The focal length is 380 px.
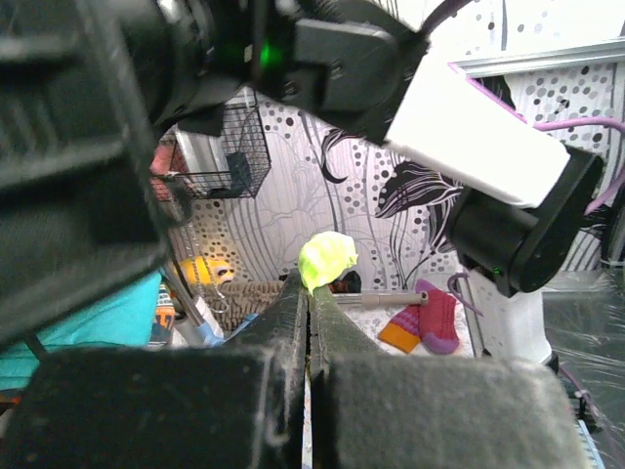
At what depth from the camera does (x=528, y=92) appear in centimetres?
61.8

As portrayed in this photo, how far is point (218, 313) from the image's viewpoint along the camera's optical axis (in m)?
0.786

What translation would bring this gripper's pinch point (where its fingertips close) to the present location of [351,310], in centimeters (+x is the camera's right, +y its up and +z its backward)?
(8.5, -13.5, -67.4)

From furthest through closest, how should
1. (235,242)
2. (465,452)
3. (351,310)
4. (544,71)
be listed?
(235,242)
(351,310)
(544,71)
(465,452)

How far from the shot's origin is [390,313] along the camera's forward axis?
799 mm

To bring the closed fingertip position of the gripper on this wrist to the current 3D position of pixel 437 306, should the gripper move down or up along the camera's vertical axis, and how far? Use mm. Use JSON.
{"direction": "down", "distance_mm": 119}

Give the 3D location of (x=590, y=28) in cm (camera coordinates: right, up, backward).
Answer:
(40.9, 31.1, -55.3)

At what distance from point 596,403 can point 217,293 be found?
69.4cm

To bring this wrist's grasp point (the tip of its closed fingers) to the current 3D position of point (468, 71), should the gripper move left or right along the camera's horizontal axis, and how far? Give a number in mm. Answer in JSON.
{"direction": "right", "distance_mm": 254}

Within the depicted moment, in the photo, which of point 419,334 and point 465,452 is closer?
point 465,452

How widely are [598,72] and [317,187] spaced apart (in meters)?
0.503

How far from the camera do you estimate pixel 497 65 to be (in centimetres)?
60.0

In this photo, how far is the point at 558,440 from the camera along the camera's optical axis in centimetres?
3.1

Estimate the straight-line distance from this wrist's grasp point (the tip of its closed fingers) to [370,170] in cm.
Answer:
63.3

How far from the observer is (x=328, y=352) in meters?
0.075

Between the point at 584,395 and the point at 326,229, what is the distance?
0.543m

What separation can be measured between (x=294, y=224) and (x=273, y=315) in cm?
75.9

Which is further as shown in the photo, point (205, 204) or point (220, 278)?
point (220, 278)

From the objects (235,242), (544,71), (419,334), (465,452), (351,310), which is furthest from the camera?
(235,242)

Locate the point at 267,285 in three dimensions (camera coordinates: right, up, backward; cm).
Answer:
(-9.8, -9.8, -82.6)

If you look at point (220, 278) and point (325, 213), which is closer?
point (325, 213)

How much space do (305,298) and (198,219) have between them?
0.826 m

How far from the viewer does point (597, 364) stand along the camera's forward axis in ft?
2.065

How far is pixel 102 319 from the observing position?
19.49 inches

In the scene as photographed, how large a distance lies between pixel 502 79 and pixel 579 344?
0.477 metres

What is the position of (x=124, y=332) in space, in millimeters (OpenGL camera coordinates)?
(-244, -120, -490)

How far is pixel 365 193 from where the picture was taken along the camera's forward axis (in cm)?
78.3
